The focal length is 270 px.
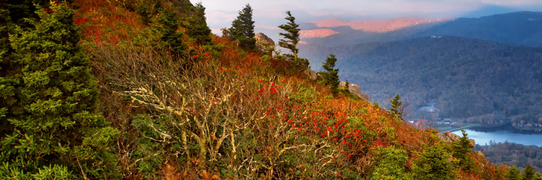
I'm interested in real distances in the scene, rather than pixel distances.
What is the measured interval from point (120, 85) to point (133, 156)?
113 inches

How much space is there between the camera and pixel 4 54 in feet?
16.2

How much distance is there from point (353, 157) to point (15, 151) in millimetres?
9777

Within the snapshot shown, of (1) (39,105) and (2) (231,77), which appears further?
(2) (231,77)

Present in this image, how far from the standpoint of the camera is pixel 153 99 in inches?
306

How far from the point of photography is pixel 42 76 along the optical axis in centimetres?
486

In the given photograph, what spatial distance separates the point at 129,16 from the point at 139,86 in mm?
11348

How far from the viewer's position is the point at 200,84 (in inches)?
354

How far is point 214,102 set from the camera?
853 cm

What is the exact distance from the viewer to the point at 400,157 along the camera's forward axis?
373 inches

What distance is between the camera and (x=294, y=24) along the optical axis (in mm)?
18525

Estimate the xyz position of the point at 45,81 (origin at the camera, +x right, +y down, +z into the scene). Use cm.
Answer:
(-383, -14, 485)

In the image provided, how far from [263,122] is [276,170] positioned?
1709 mm

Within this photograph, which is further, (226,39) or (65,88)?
(226,39)

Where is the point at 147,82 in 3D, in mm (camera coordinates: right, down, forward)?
(-4133, -251, 9421)

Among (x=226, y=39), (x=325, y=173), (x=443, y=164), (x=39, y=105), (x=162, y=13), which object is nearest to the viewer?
(x=39, y=105)

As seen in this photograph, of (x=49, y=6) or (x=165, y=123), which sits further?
(x=165, y=123)

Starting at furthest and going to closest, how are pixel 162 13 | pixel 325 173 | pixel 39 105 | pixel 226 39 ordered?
pixel 226 39 > pixel 162 13 > pixel 325 173 > pixel 39 105

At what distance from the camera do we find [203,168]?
7502mm

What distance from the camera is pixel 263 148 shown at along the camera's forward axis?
817 centimetres

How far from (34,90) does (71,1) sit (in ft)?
21.9

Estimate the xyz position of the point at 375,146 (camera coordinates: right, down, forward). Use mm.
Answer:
(4170, 2257, 10583)

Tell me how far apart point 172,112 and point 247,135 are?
242 cm
